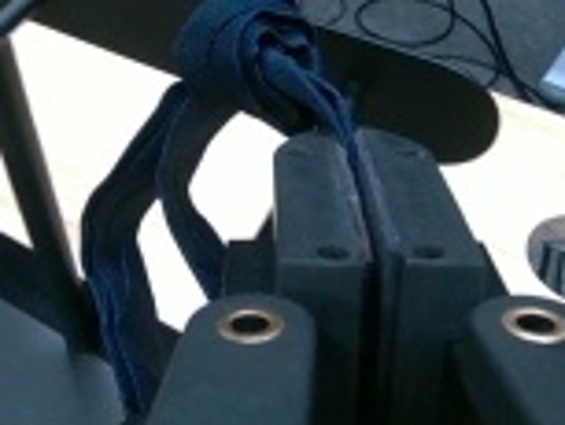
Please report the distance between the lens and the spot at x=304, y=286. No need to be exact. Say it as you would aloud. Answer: Eight centimetres
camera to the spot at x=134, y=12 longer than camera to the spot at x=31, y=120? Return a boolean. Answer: False
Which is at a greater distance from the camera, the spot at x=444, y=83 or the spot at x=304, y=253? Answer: The spot at x=444, y=83
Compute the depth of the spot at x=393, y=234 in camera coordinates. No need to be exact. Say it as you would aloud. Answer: Eight centimetres
